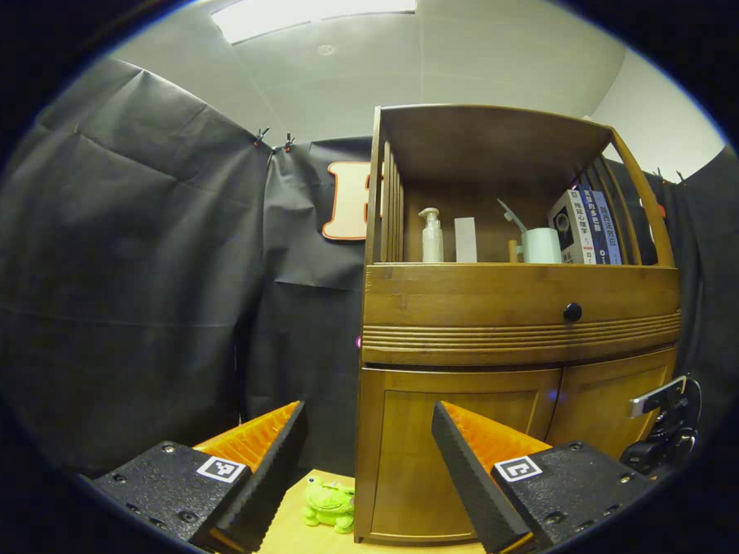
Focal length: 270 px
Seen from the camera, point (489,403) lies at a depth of 25.7 cm.
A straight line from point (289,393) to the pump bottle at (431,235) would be 59.1 cm long.
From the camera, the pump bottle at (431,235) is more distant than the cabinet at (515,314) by 29.5 cm.
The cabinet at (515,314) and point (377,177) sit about 31.1 cm from each other.
